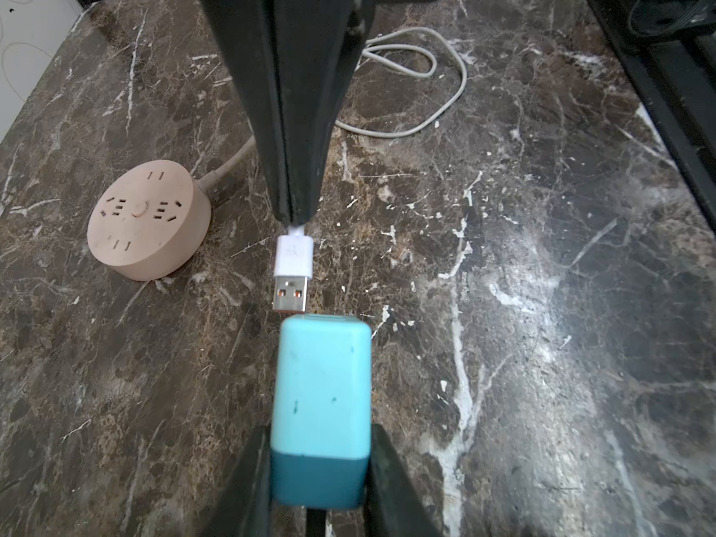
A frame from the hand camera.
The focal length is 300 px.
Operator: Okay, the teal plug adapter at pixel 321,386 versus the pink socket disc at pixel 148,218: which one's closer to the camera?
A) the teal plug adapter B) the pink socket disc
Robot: A
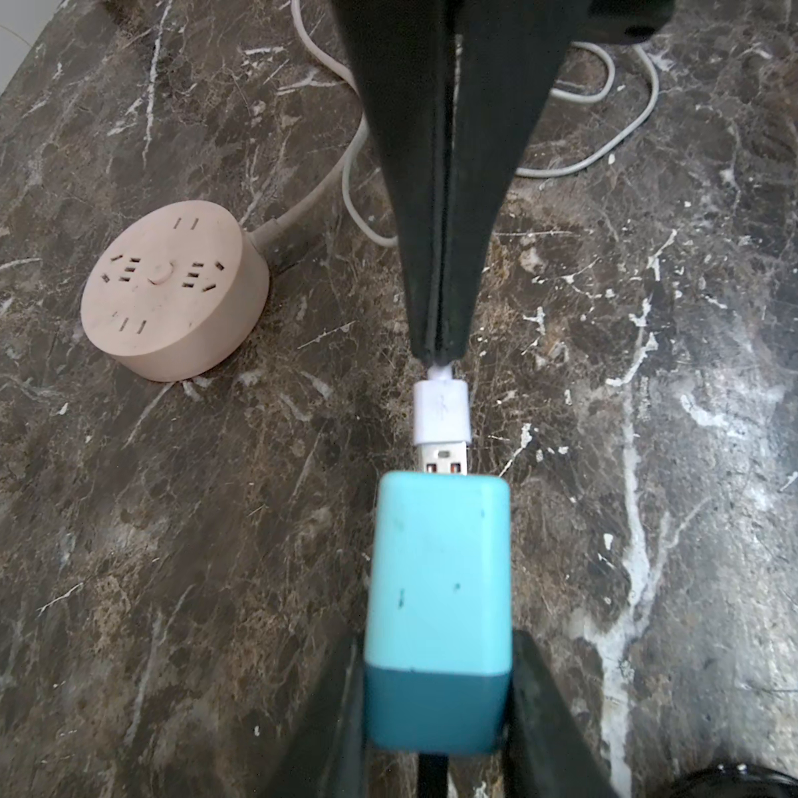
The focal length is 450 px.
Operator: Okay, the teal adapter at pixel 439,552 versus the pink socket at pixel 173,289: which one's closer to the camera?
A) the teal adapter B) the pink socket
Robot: A
